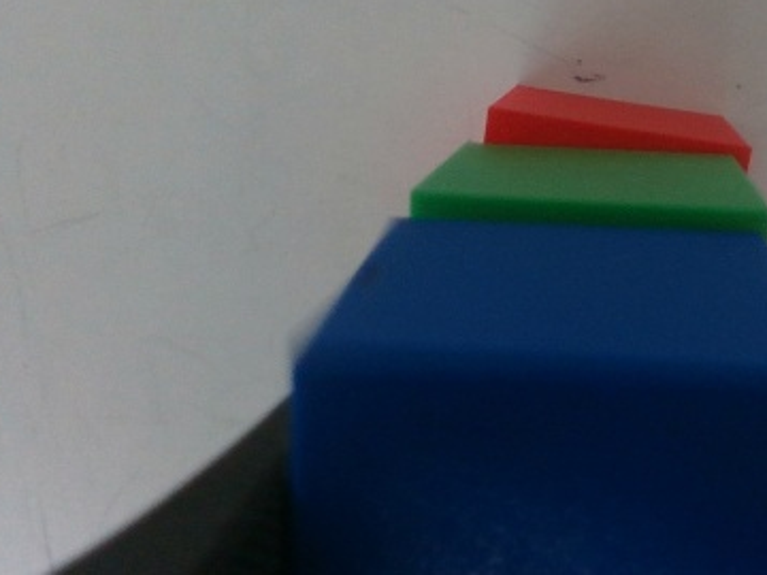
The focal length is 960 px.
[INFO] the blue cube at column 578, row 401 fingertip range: 42 mm
